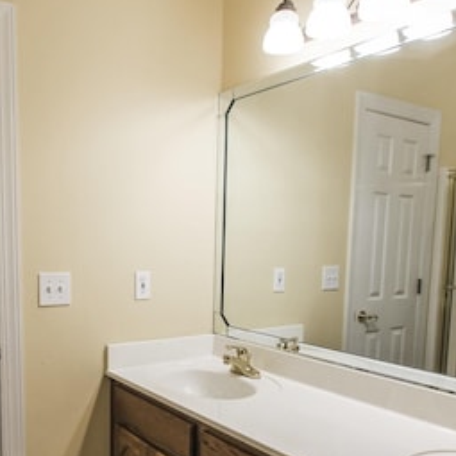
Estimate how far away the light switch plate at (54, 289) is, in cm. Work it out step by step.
Edge pixels: (54, 271), (54, 306)
Physical size ≈ 12.8 cm
Size in pixels = 306 - 271 = 35 px
Focal length ≈ 520 px
Depth = focal length × physical size / size in pixels = 520 × 12.8 / 35 = 190.2 cm
